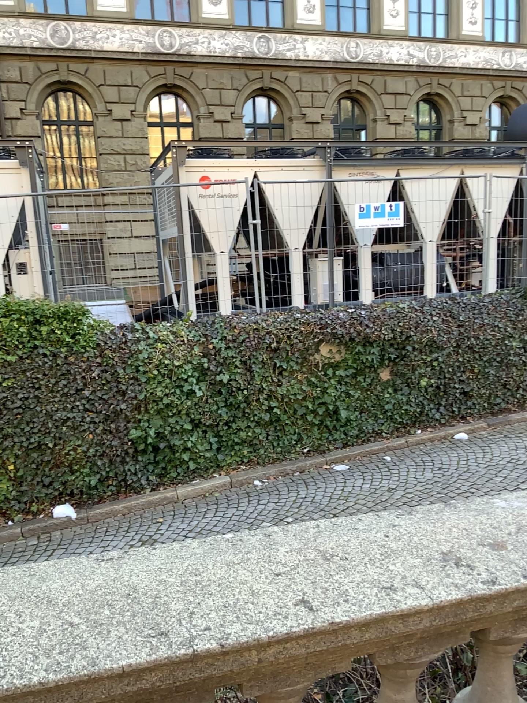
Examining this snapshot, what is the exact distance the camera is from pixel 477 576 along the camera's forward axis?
1.02 m

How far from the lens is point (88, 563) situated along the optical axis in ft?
3.45

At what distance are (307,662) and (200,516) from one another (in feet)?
1.28

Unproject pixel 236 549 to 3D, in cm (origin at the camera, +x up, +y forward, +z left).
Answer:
(-39, 110, 5)

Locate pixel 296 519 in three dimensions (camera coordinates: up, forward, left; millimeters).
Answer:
(-375, 1246, -73)

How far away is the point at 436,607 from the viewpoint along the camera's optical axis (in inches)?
39.0

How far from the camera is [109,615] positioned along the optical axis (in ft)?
2.96

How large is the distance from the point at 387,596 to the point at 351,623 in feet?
0.25

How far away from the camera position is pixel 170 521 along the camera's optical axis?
1.26 m

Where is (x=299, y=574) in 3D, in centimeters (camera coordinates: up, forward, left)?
(-40, 102, -6)

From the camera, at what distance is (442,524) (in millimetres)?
1197

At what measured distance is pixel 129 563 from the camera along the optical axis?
1052 millimetres

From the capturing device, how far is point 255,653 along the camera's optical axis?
922 mm

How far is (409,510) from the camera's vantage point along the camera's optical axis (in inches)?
49.9
